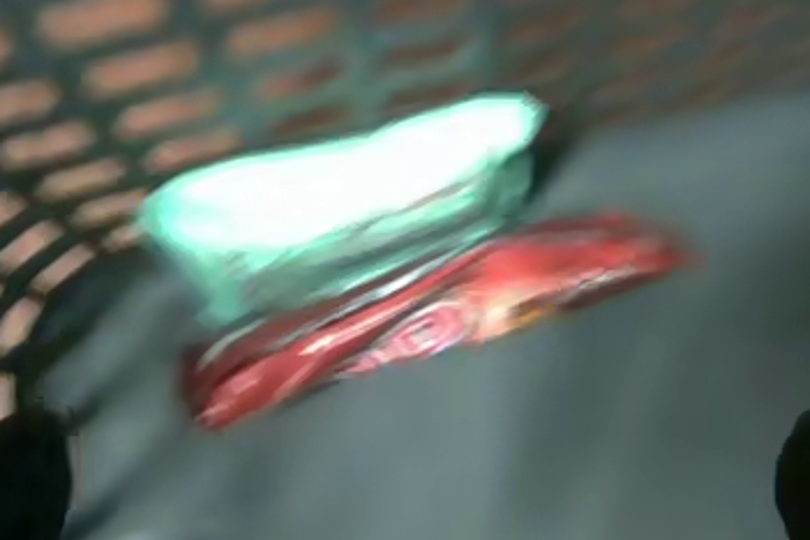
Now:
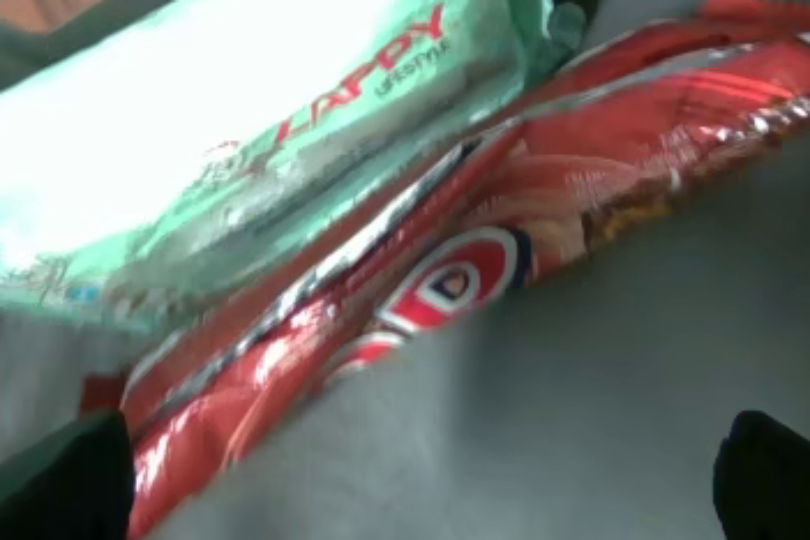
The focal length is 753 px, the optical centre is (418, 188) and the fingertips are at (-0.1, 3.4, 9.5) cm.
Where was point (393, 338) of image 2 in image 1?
[384, 356]
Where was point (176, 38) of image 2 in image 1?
[340, 161]
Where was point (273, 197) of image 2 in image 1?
[355, 251]
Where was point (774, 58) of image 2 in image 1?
[621, 244]
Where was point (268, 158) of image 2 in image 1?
[364, 229]
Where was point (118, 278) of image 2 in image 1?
[258, 273]
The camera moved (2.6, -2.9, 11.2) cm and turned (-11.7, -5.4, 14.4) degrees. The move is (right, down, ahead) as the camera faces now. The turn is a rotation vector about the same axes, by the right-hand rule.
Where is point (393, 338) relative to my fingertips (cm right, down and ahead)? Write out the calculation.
Same point in image 1: (384, 356)
Lens distortion: small
Without the rotation = (384, 356) rotated by (11.7, 5.4, -14.4) degrees = (477, 195)
Disparity in y = 195 − 338 = -143 px
Pixels from centre = 195 − 188 = 7 px
Depth = (focal length × move down − pixels from centre × move ahead) ÷ disparity = (753 × (-2.9) − 7 × 11.2) ÷ (-143) = (-2183.7 − 78.4) ÷ (-143) = -2262.1 ÷ (-143) = 15.8 cm
Right of the camera = (x − centre x) × depth ÷ focal length = (393 − 418) × 15.8 ÷ 753 = -0.5 cm
Down from the camera = (y − centre y) × depth ÷ focal length = (338 − 188) × 15.8 ÷ 753 = 3.1 cm
From the fingertips = (right, down, depth) − fingertips = (-0.5, 3.1, 15.8) − (-0.1, 3.4, 9.5) = (-0.4, -0.3, 6.3) cm
Would the fingertips close on that exact spot? no
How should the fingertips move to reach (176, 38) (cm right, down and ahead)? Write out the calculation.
Same point in image 1: (340, 161)
Lens distortion: small
Without the rotation = (340, 161) rotated by (11.7, 5.4, -14.4) degrees = (386, 18)
Disparity in x = 386 − 176 = 210 px
Pixels from centre = 386 − 418 = -32 px
Depth = (focal length × move right − pixels from centre × move ahead) ÷ disparity = (753 × 2.6 − (-32) × 11.2) ÷ 210 = (1957.8 − (-358.4)) ÷ 210 = 2316.2 ÷ 210 = 11.0 cm
Right of the camera = (x − centre x) × depth ÷ focal length = (176 − 418) × 11.0 ÷ 753 = -3.5 cm
Down from the camera = (y − centre y) × depth ÷ focal length = (38 − 188) × 11.0 ÷ 753 = -2.2 cm
From the fingertips = (right, down, depth) − fingertips = (-3.5, -2.2, 11.0) − (-0.1, 3.4, 9.5) = (-3.4, -5.6, 1.5) cm
Would the fingertips close on that exact spot? no
